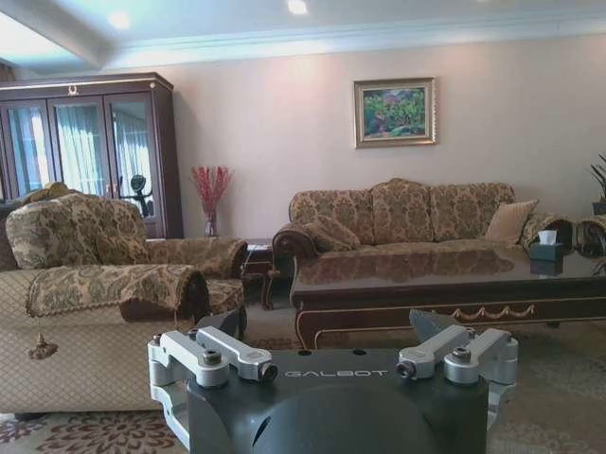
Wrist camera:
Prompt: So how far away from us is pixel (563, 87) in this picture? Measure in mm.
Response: About 3499 mm from the camera.

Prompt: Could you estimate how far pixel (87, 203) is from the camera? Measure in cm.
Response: The camera is 186.5 cm from pixel (87, 203).

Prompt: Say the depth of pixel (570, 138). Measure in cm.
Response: The depth is 353.2 cm.

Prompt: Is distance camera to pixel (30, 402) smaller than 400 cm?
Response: Yes.

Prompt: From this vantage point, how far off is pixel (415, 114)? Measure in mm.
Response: I'd say 3571 mm.

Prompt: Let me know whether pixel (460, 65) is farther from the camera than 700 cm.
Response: No.

